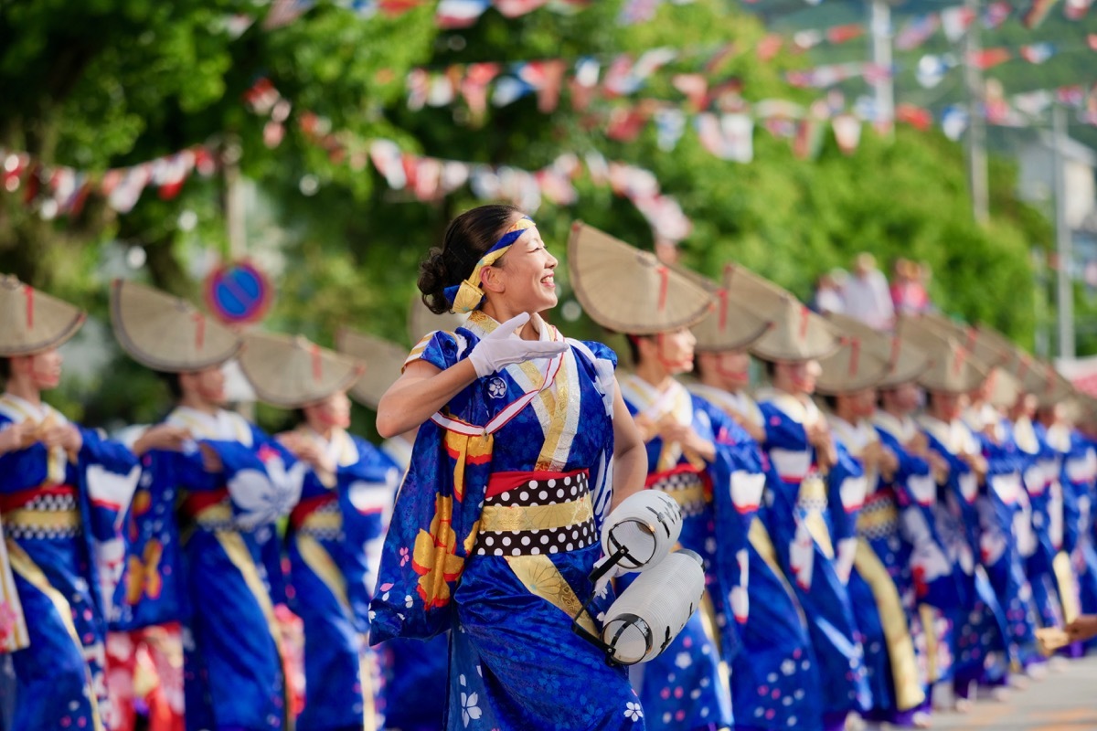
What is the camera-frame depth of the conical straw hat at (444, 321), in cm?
1668.7
